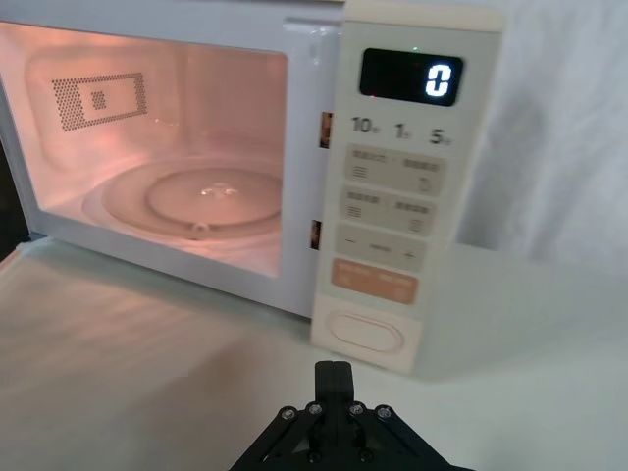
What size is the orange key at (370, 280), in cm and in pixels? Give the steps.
Real size ≈ 5.9 cm
Opposite edges: (332, 270), (416, 292)
Size in the image = √((416 − 332)² + (292 − 270)²) = 87 px
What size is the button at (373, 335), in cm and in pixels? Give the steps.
Real size ≈ 5.7 cm
Opposite edges: (328, 320), (403, 345)
Size in the image = √((403 − 328)² + (345 − 320)²) = 79 px
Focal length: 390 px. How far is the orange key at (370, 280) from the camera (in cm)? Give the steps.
Depth = focal length × real size / size in the image = 390 × 5.9 / 87 = 26.4 cm
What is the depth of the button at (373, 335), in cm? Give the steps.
Depth = focal length × real size / size in the image = 390 × 5.7 / 79 = 28.1 cm
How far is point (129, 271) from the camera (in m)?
0.398
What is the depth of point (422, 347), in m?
0.338
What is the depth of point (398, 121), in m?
0.213
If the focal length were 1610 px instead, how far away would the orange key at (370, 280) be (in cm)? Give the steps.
Depth = focal length × real size / size in the image = 1610 × 5.9 / 87 = 109.2 cm
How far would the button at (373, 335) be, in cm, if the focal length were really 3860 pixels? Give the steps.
Depth = focal length × real size / size in the image = 3860 × 5.7 / 79 = 278.5 cm
